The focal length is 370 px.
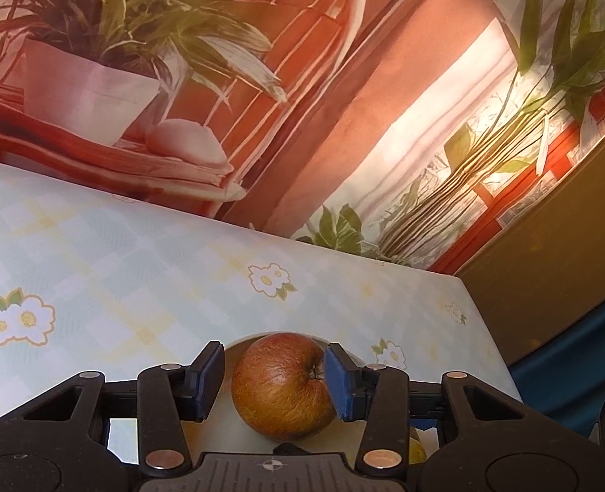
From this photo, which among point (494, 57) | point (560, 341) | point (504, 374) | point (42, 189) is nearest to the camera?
point (42, 189)

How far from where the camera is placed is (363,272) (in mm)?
410

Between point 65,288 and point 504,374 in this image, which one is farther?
point 504,374

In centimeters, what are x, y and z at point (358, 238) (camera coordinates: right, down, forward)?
(8.6, -1.2, 56.9)

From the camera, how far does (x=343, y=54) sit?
321 mm

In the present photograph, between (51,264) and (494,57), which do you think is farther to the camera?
(494,57)

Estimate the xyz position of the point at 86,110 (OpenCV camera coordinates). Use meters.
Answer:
(-0.200, -0.130, 0.288)

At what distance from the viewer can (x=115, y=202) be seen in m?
0.270

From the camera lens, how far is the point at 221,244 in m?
0.305

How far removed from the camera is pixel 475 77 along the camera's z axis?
1.233ft

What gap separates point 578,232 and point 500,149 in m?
0.306

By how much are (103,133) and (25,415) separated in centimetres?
31.9

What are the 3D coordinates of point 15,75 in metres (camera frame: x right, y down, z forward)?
(-0.260, -0.164, 0.238)

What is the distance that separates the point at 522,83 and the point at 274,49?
0.333 m

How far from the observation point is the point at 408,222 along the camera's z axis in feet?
1.863

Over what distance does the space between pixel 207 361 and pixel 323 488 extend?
7.4 centimetres

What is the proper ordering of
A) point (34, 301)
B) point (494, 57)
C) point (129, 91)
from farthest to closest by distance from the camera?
point (494, 57), point (129, 91), point (34, 301)

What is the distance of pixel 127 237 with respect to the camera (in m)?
0.249

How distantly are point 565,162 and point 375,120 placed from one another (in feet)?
1.350

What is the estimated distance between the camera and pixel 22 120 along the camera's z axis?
272 mm

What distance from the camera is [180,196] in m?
0.398

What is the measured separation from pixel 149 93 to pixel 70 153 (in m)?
0.105

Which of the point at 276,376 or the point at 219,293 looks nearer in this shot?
the point at 276,376
